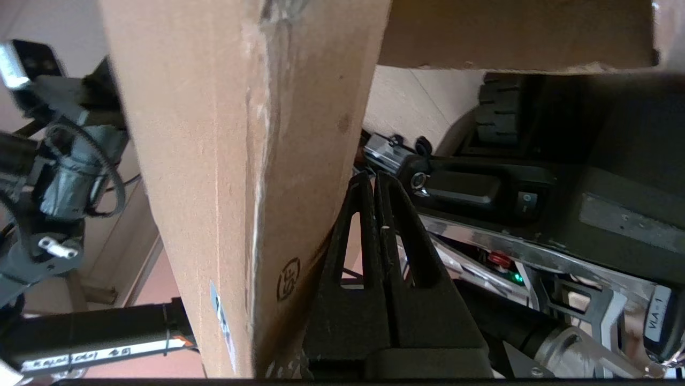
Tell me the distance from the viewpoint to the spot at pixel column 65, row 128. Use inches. ~12.1 in.
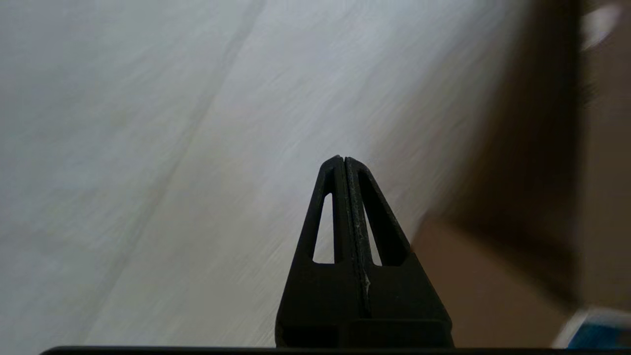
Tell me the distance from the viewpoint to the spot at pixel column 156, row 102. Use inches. ~7.1 in.
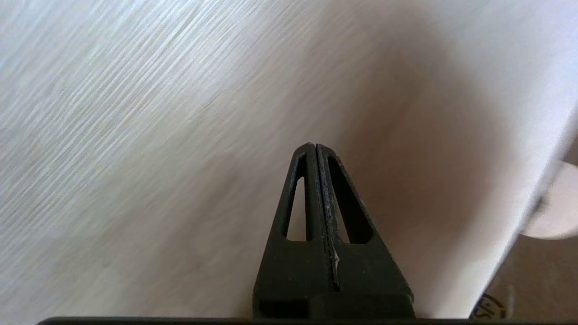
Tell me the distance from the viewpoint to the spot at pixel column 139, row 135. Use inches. ~5.3 in.
